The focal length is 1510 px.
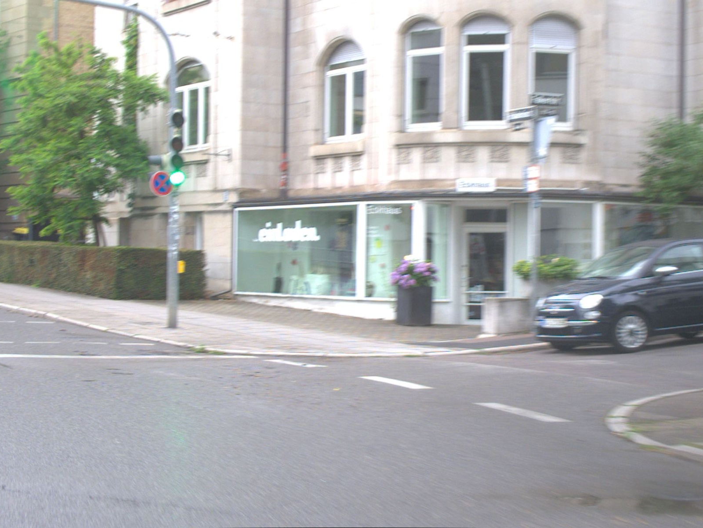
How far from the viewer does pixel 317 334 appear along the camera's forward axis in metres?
25.3

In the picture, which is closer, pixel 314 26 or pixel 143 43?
pixel 314 26

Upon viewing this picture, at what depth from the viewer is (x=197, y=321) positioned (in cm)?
2735

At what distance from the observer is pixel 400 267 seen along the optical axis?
94.2ft

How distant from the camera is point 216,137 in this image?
34554mm

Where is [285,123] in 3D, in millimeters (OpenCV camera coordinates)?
(-1449, -3055, 32975)

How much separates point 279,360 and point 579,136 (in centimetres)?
957

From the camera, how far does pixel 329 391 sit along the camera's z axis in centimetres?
1595

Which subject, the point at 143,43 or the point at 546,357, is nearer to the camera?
the point at 546,357

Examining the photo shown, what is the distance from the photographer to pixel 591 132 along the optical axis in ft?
92.0

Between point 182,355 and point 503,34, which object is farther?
point 503,34

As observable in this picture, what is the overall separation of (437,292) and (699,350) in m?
6.58

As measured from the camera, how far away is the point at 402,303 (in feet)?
91.2

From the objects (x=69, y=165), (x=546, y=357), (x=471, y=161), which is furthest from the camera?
(x=69, y=165)

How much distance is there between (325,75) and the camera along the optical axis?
106 feet

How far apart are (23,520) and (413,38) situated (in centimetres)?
2140

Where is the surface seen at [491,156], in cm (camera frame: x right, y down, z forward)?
(258, -197, 2785)

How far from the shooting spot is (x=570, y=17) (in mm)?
27791

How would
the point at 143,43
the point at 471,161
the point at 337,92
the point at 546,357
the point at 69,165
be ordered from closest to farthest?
1. the point at 546,357
2. the point at 471,161
3. the point at 337,92
4. the point at 69,165
5. the point at 143,43

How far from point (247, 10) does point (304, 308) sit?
22.9 feet

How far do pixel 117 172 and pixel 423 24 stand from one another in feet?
33.5

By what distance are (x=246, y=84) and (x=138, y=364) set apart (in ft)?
47.3

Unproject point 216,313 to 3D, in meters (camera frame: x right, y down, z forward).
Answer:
(-2.67, 0.98, 29.76)
